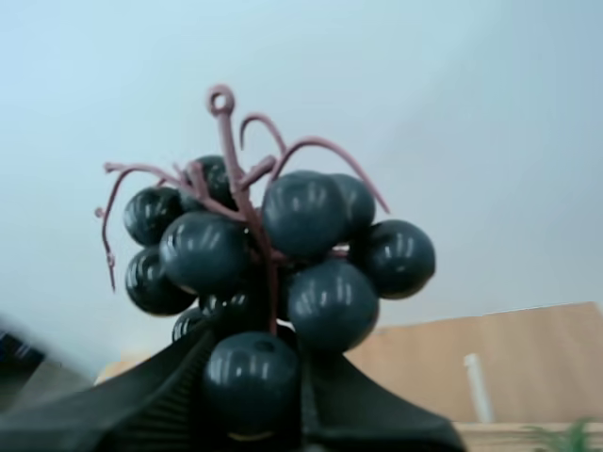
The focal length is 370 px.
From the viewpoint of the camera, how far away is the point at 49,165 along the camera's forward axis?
40.5 cm

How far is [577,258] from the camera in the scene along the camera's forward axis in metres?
0.408

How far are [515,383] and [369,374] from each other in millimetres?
174

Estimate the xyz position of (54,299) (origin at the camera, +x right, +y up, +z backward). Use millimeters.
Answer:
(-411, -116, -595)

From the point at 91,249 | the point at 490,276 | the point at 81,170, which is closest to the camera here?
the point at 81,170

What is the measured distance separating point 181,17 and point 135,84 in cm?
7.9

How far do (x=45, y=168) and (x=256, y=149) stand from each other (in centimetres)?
24.9

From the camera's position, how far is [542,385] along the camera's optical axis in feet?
1.319

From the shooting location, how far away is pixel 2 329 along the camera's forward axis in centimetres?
67.6

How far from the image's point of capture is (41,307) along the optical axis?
0.615 m

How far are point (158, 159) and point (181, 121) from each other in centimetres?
5.6

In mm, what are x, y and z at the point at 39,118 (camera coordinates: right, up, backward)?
(-267, 112, -364)

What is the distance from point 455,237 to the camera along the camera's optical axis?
1.346 ft

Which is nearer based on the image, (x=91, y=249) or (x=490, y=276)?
(x=490, y=276)

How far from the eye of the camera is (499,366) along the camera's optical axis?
17.14 inches

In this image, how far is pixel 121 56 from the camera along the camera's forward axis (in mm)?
315

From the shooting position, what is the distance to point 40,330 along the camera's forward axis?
2.206 ft

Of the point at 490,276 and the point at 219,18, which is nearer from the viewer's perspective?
the point at 219,18

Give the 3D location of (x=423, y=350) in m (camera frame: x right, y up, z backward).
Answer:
(0.161, -0.163, -0.489)

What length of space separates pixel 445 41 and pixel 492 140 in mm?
102

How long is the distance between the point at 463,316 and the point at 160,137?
17.44 inches

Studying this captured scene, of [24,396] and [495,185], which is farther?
[24,396]

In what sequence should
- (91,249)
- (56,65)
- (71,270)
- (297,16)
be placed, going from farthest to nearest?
(71,270) → (91,249) → (56,65) → (297,16)
